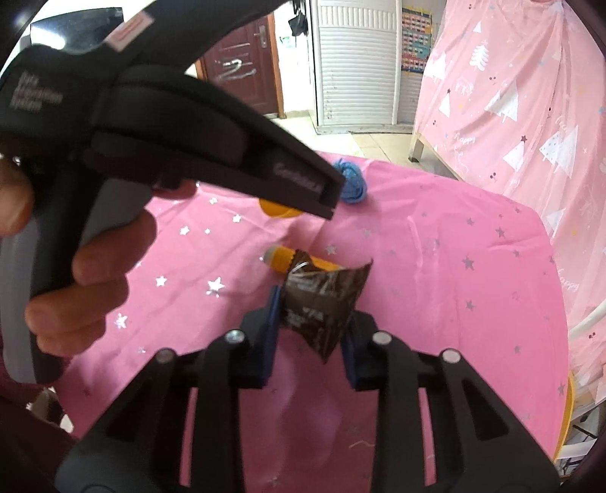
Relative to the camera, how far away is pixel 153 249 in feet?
0.620

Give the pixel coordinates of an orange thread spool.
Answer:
(281, 259)

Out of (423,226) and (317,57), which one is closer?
(423,226)

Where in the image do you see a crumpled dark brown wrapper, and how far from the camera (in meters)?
(321, 303), 0.094 meters

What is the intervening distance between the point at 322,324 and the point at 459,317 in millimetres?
109

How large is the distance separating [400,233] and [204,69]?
2.748m

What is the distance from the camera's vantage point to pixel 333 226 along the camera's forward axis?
192 millimetres

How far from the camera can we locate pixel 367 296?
0.490 ft

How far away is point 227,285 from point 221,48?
8.821 feet

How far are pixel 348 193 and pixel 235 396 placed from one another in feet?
0.599

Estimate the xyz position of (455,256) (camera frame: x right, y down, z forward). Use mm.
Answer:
(122, 14, 164)

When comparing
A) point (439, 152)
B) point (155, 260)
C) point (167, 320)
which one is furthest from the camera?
point (439, 152)

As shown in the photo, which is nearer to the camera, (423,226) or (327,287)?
(327,287)

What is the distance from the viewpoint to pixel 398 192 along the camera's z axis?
220mm

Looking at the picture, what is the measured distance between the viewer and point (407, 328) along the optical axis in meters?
0.131

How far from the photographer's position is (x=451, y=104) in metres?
1.027

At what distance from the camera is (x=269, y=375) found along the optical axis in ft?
0.231

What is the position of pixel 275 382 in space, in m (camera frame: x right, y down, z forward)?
(-0.018, 0.081, 0.114)

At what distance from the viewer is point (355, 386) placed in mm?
64
